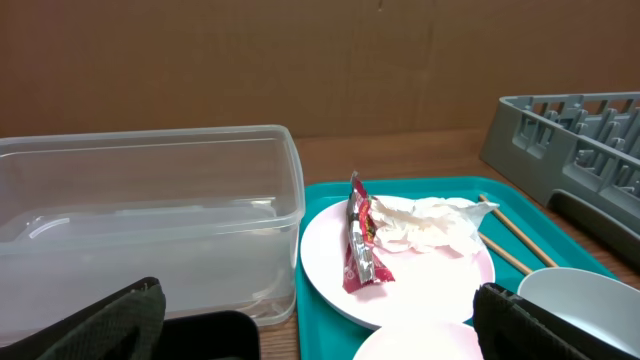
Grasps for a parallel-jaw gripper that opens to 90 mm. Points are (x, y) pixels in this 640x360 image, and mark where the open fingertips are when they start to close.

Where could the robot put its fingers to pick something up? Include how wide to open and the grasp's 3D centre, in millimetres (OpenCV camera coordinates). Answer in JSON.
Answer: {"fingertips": [[338, 265], [390, 260]], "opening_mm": 53, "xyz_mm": [42, 80, 317]}

